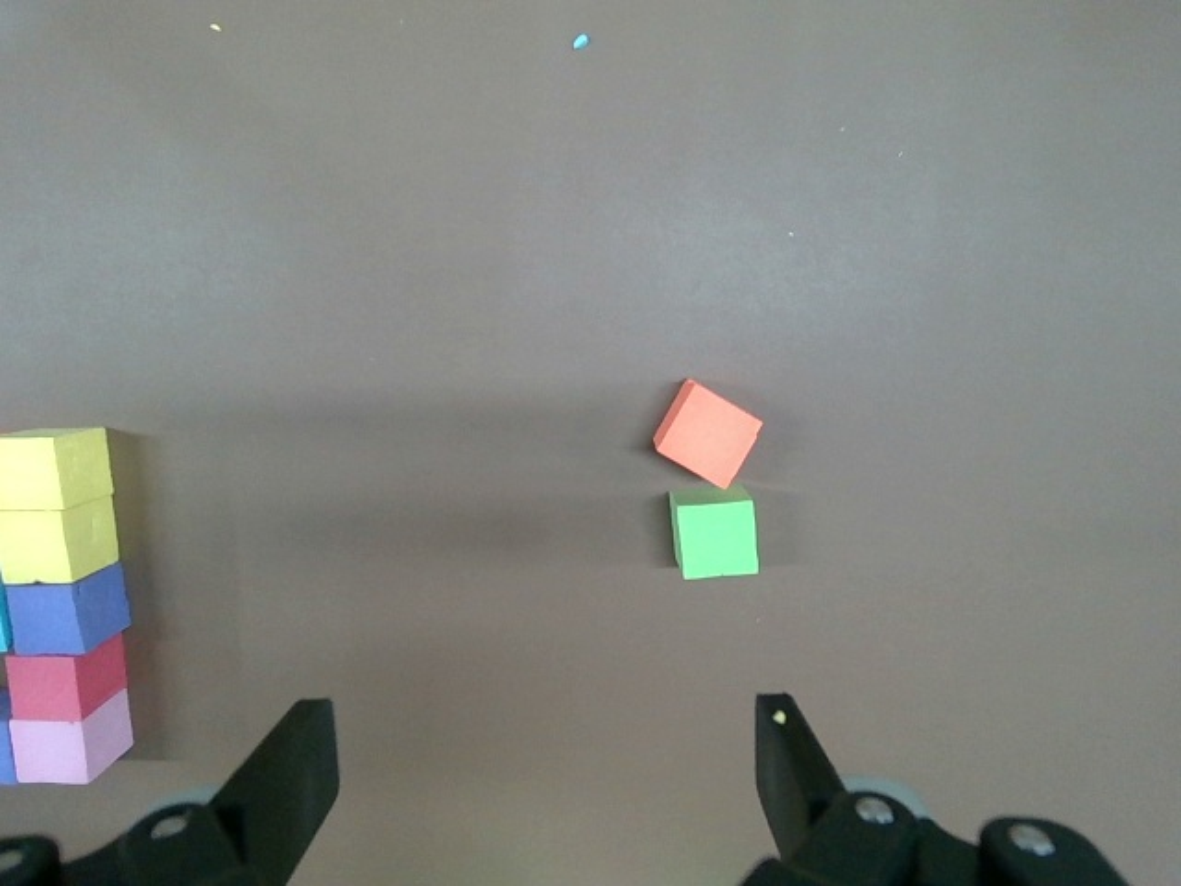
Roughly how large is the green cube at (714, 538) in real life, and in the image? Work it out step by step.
True size ≈ 6.9 cm
Opposite edges: (711, 488), (718, 576)
Size in pixels = √((718 − 711)² + (576 − 488)²) = 88 px
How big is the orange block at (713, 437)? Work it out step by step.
True size ≈ 6.6 cm
Opposite edges: (669, 412), (746, 456)
Size in pixels = √((746 − 669)² + (456 − 412)²) = 89 px
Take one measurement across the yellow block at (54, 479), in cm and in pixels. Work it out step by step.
True size ≈ 6.2 cm
Opposite edges: (53, 431), (56, 509)
Size in pixels = √((56 − 53)² + (509 − 431)²) = 78 px
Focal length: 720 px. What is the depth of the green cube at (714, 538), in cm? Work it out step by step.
Depth = focal length × true size / size in pixels = 720 × 6.9 / 88 = 56.5 cm
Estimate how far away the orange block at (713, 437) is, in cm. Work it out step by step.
Depth = focal length × true size / size in pixels = 720 × 6.6 / 89 = 53.4 cm
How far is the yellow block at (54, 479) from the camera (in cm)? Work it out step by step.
Depth = focal length × true size / size in pixels = 720 × 6.2 / 78 = 57.2 cm
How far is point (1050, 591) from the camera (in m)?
0.605
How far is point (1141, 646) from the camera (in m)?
0.609
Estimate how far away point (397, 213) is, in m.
0.576
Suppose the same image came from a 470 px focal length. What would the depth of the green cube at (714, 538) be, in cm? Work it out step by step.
Depth = focal length × true size / size in pixels = 470 × 6.9 / 88 = 36.9 cm
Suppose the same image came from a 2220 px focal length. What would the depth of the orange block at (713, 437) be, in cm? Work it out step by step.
Depth = focal length × true size / size in pixels = 2220 × 6.6 / 89 = 164.6 cm
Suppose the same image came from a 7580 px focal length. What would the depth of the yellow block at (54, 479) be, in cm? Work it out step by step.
Depth = focal length × true size / size in pixels = 7580 × 6.2 / 78 = 602.5 cm
